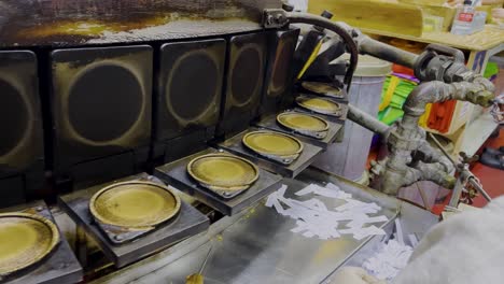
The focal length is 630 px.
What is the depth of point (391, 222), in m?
1.004
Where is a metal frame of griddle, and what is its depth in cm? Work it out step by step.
Position in the image: (143, 242)
Opposite edges: (60, 206), (205, 230)
Span in pixels = sqrt((205 - 60)**2 + (230 - 206)**2) = 147 px
Real span ~ 16.1 cm
Distance = focal length * real span / span in pixels = 630 * 16.1 / 147 = 69.0 cm
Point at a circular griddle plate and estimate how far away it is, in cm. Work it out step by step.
Position in the image: (135, 204)
Opposite edges: (89, 206), (180, 203)
Span in pixels = sqrt((180 - 89)**2 + (206 - 203)**2) = 91 px
Real span ~ 10.4 cm
Distance = focal length * real span / span in pixels = 630 * 10.4 / 91 = 72.0 cm
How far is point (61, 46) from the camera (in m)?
0.694
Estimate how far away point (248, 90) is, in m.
0.964
